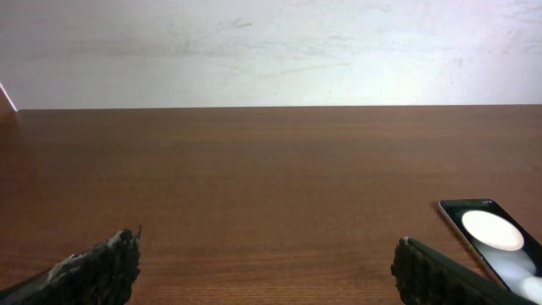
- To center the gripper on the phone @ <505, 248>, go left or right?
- Right
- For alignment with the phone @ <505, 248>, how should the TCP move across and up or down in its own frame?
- Right: 0.246 meters, then down: 0.143 meters
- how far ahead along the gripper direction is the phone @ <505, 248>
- 0.142 meters
